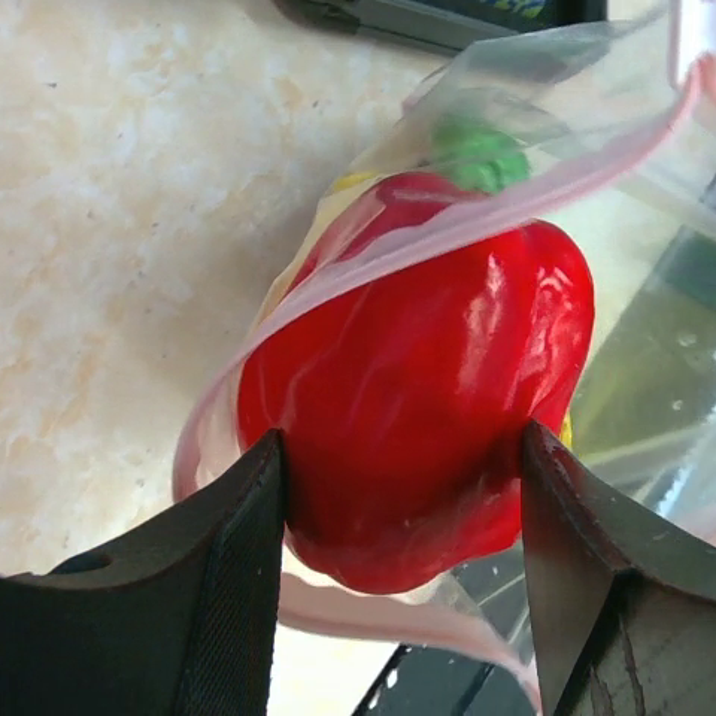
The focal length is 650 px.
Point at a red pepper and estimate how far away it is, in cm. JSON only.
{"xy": [402, 381], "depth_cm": 12.4}
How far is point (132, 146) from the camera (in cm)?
34.5
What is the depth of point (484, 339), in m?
0.125
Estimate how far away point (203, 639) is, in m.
0.080
